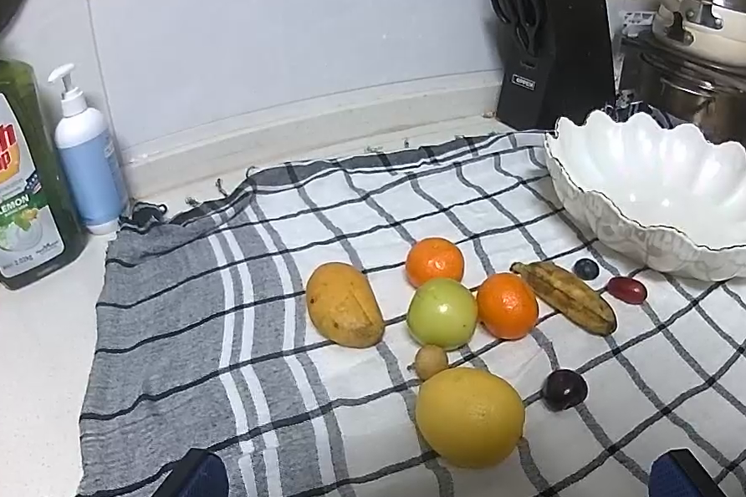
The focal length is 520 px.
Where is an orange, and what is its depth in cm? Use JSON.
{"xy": [507, 302], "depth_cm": 34.6}
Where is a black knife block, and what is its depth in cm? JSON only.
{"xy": [567, 80], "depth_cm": 60.7}
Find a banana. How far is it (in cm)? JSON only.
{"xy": [553, 284], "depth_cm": 38.3}
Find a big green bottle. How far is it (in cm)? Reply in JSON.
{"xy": [33, 220], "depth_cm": 37.5}
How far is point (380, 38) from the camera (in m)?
0.57
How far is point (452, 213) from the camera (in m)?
0.49
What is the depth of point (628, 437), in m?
0.30
